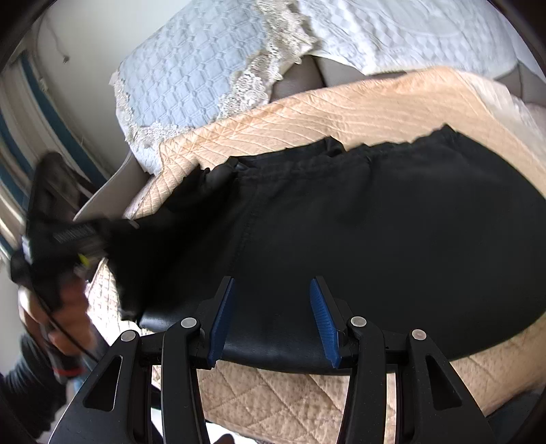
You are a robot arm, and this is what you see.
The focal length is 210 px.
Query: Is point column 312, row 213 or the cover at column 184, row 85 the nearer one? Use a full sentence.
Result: Comparing point column 312, row 213 with the cover at column 184, row 85, the nearer to the camera is point column 312, row 213.
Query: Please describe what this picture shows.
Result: A black garment is spread out on a bed with a peach quilted cover and pale, lace-trimmed pillows, while black gripper jaws reach in from below and a blurred hand-held device appears at the left.
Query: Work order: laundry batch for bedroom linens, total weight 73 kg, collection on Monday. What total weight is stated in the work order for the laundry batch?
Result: 73 kg
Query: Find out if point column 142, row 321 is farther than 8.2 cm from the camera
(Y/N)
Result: Y
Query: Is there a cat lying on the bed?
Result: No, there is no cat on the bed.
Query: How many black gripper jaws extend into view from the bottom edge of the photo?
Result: Two
